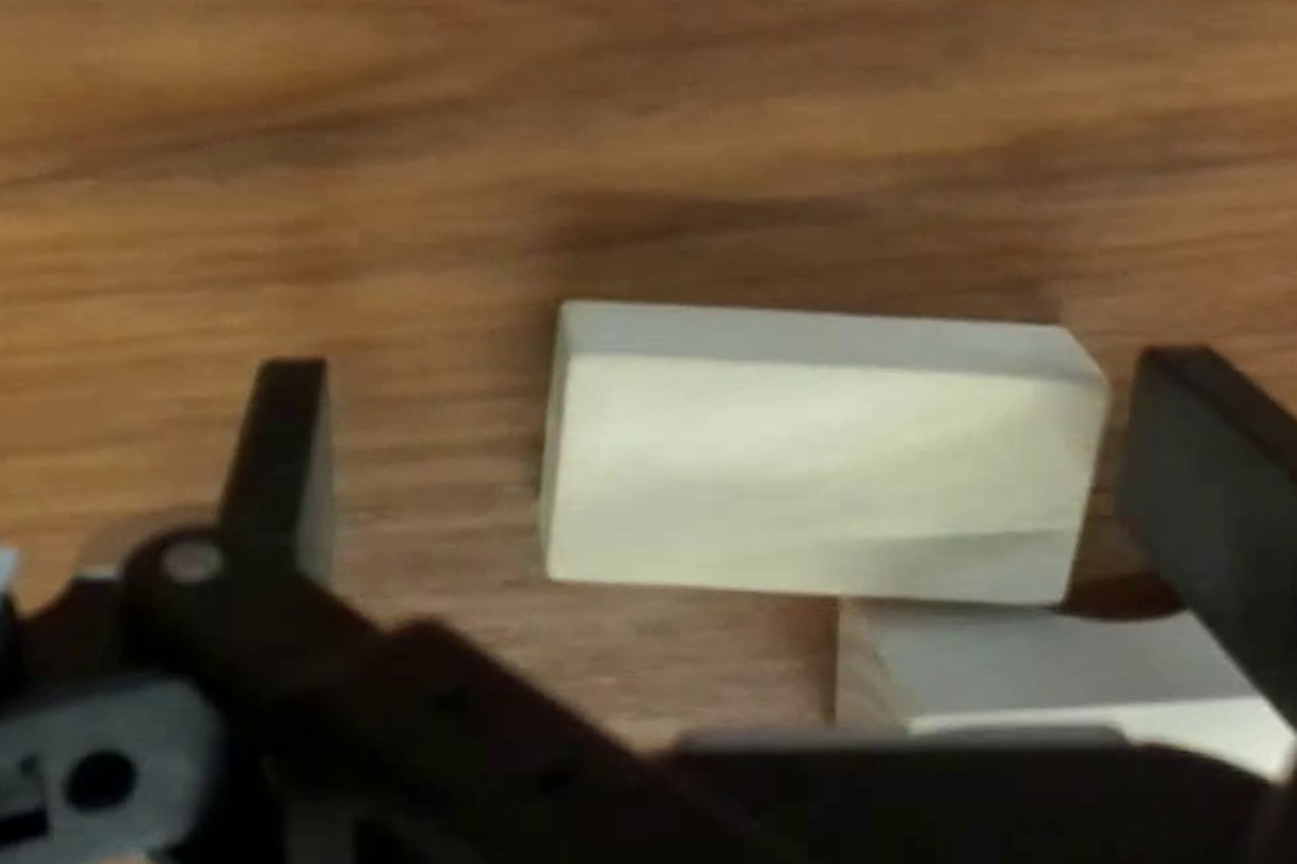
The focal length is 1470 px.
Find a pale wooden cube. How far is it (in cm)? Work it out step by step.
Location: (838, 456)
Edge pixels: (548, 440), (1092, 468)
Size in the image = √((1092 − 548)² + (468 − 440)²) = 545 px
Real size ≈ 6.1 cm
Distance from the camera = focal length × real size ÷ size in the image = 1470 × 6.1 ÷ 545 = 16.5 cm
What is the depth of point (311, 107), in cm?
17.2
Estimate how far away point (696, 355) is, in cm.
16.2
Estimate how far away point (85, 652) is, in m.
0.11
